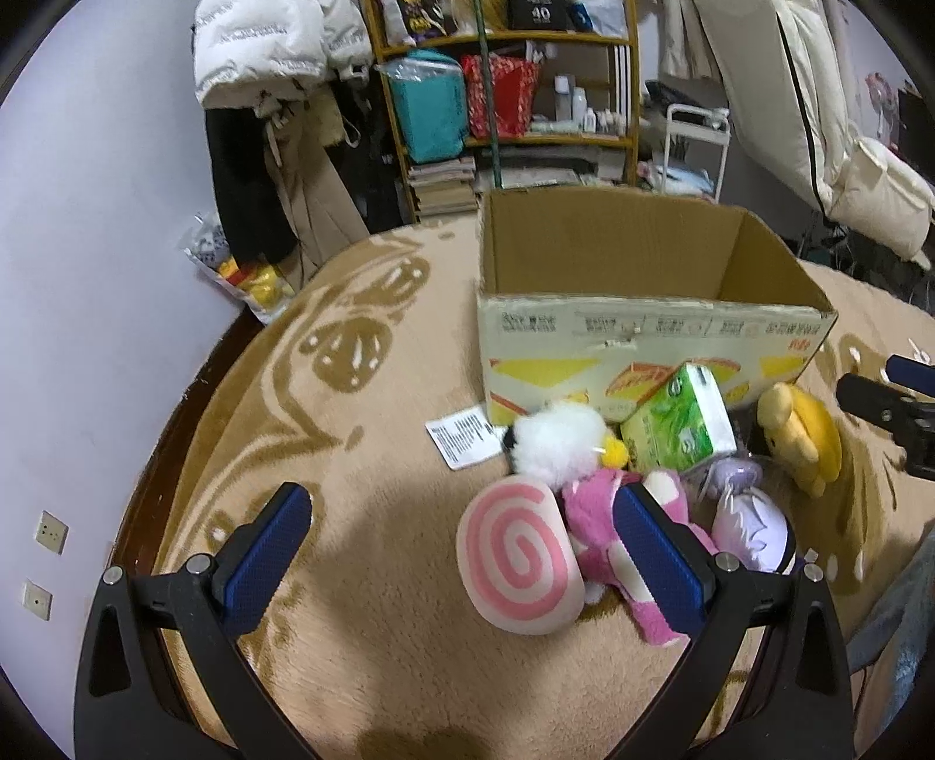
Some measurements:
Query: Can you tell how far the cardboard box at <654, 304> is from the camera?
[a] 9.0 centimetres [b] 14.9 centimetres
Result: b
Query: Can you tell how far the soft patterned rug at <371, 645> is from the camera?
[a] 16.4 centimetres [b] 11.0 centimetres
Result: a
Query: Can you tell how far the paper tag at <466, 439> is from the camera?
[a] 11.6 centimetres [b] 24.3 centimetres
Result: b
